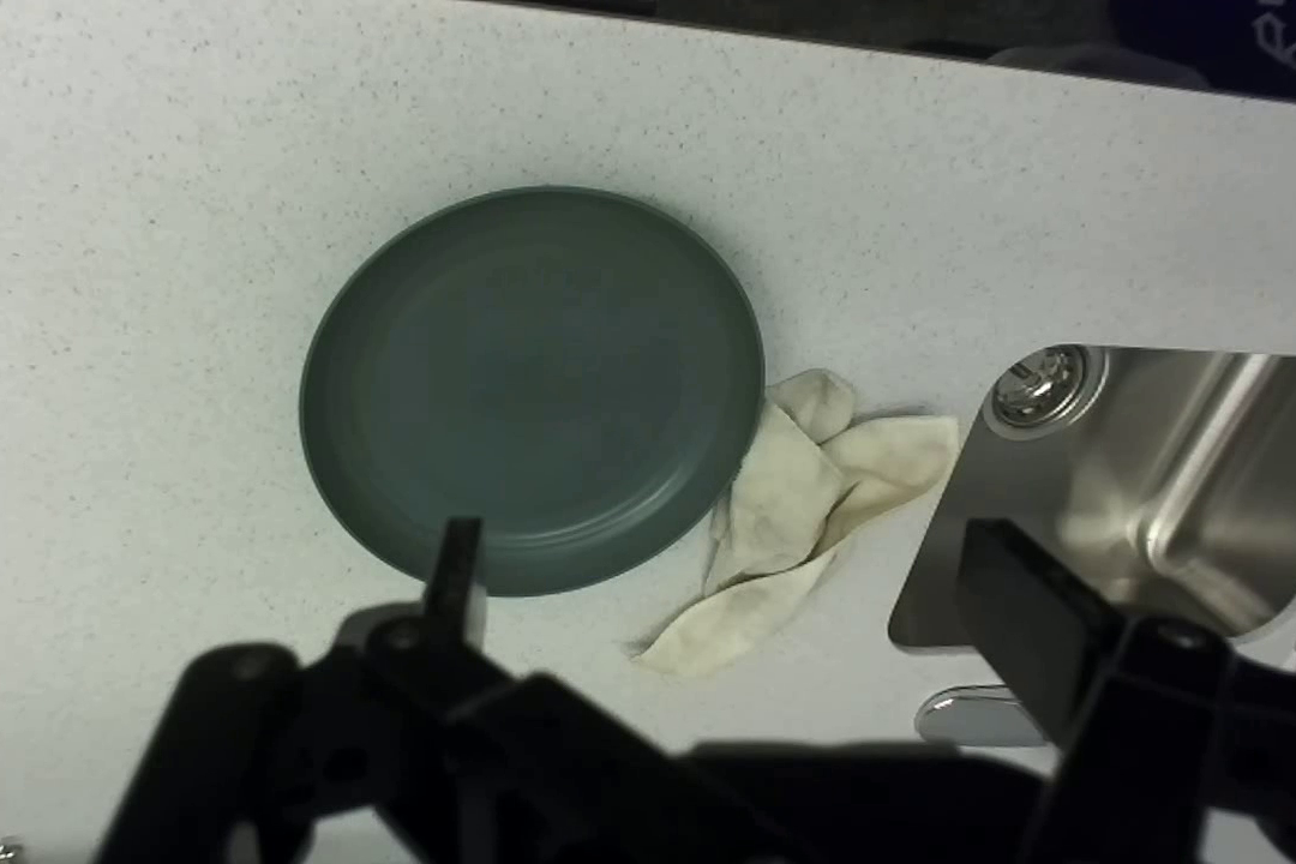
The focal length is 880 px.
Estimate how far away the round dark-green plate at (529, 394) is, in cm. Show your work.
Actual size ≈ 24.6 cm
Edges: (315, 339), (750, 440)
Size in the image = √((750 − 315)² + (440 − 339)²) = 447 px
Distance = focal length × actual size ÷ size in the image = 880 × 24.6 ÷ 447 = 48.4 cm
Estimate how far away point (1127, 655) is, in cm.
11.1
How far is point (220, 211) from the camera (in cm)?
42.4
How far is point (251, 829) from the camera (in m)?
0.09
